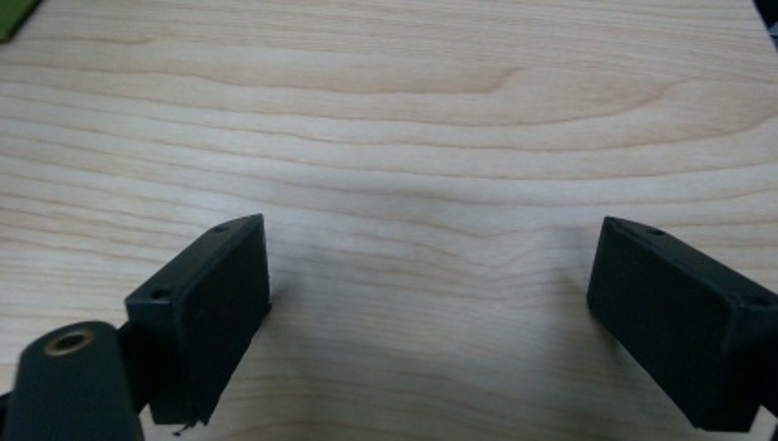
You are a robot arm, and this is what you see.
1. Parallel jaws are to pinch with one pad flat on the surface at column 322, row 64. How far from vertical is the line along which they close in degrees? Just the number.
0
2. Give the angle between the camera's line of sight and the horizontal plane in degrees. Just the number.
63
